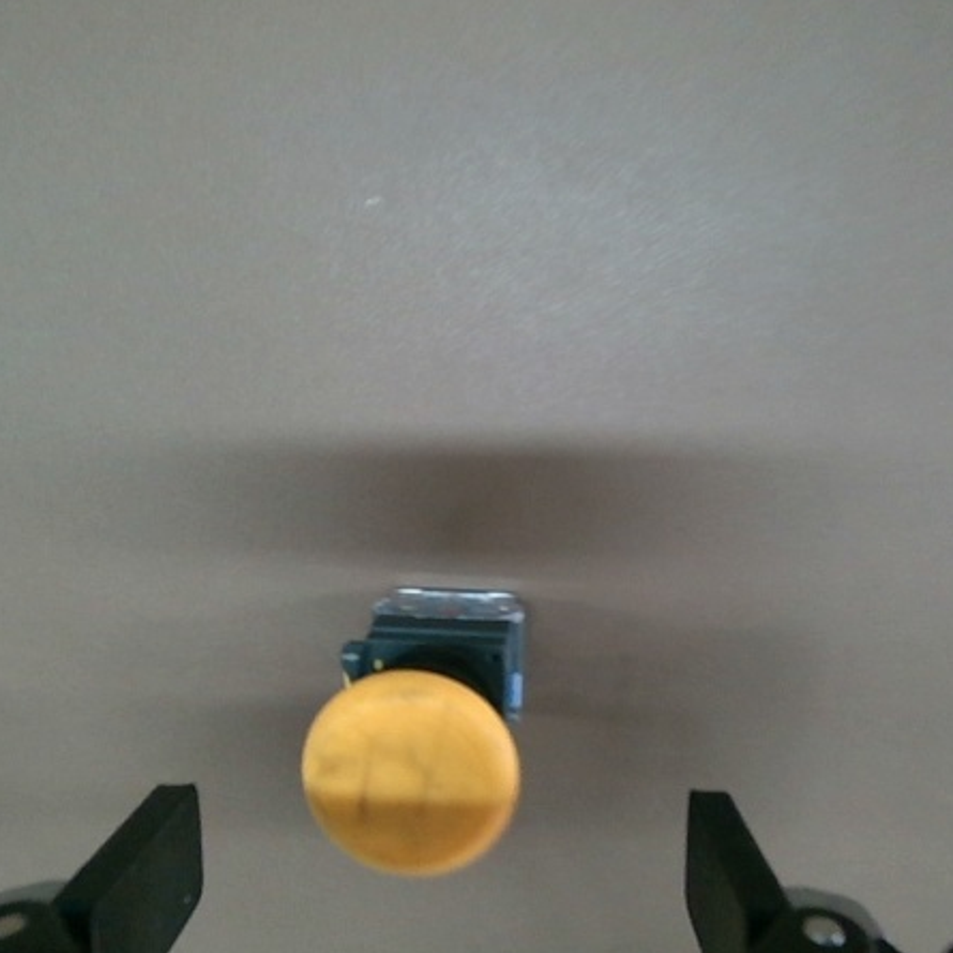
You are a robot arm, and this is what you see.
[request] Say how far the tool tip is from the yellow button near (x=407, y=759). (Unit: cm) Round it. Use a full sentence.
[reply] The distance separating the yellow button near (x=407, y=759) from the fingertips is 3 cm.
